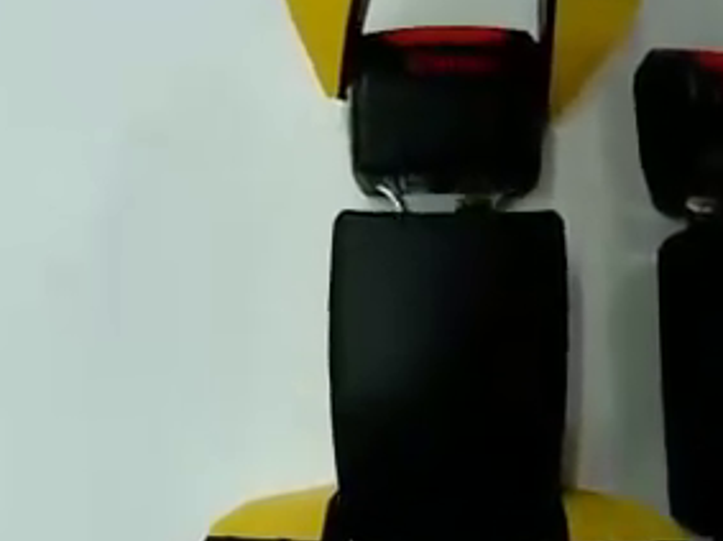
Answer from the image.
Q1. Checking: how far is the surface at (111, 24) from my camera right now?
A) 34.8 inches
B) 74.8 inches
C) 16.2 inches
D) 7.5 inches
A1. D

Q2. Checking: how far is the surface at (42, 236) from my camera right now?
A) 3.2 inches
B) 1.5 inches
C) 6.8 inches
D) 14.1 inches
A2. C

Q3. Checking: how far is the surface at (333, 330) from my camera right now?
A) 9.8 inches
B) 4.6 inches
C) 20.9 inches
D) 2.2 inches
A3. B

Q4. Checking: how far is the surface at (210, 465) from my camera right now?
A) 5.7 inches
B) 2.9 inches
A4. A

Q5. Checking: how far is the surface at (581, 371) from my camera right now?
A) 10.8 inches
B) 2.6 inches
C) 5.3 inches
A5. C

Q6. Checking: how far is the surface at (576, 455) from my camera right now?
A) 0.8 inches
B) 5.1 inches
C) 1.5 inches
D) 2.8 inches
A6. B

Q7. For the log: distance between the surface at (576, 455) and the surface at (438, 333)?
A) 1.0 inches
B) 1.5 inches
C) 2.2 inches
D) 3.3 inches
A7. C

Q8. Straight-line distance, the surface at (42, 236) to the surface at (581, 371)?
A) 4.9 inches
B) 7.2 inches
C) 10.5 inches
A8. B

